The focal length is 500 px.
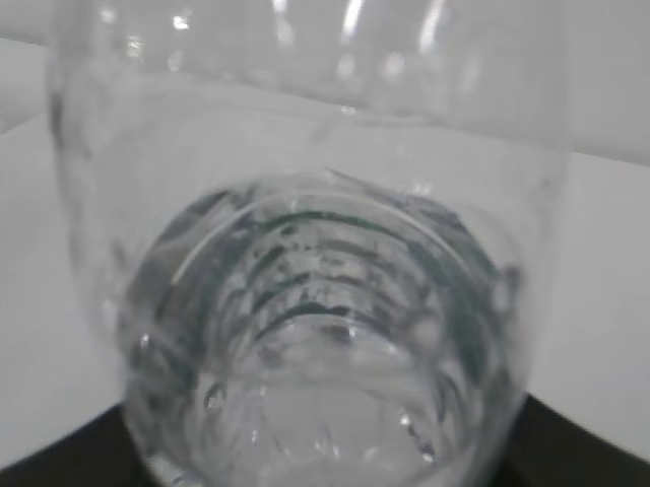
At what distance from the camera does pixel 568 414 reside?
23.1 cm

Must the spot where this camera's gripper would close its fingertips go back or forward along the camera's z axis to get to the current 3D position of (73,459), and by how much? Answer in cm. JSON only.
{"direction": "back", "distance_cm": 5.7}

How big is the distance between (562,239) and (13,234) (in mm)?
351

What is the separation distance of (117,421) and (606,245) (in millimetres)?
340

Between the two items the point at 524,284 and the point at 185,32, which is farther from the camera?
the point at 185,32

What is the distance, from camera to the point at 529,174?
392mm

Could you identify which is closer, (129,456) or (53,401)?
(129,456)

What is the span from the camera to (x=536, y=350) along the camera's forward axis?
260mm

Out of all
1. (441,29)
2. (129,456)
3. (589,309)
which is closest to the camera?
(129,456)

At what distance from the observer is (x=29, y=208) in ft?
1.080

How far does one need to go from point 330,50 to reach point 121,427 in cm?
36.9

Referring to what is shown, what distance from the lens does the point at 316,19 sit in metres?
0.391

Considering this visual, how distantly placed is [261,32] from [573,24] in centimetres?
24.5

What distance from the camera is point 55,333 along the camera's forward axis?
252 millimetres

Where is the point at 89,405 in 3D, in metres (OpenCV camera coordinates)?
(-0.105, 0.079, 0.222)

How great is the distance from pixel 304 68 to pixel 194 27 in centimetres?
9.3

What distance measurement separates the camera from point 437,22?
1.233ft

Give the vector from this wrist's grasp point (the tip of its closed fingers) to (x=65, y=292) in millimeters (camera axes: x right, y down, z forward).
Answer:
(-142, 11, 153)

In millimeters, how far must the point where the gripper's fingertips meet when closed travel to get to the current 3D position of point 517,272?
219

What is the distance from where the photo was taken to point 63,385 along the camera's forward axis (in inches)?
9.00

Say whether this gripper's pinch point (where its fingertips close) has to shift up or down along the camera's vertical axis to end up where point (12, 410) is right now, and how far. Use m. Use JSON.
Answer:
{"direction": "down", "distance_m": 0.055}

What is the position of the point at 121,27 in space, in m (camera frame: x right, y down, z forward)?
(-0.164, -0.157, 0.399)

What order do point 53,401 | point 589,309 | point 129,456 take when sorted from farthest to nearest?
point 589,309 → point 53,401 → point 129,456

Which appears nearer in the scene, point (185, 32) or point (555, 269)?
point (555, 269)

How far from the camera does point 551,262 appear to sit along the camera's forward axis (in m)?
0.317

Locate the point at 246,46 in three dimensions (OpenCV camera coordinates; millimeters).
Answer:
(-65, -144, 402)
